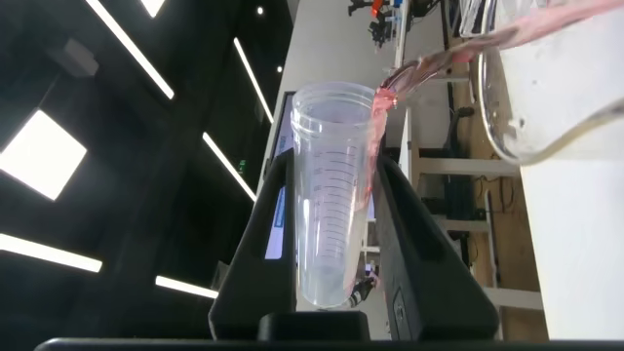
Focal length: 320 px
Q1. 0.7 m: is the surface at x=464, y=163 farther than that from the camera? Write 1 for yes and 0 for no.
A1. 1

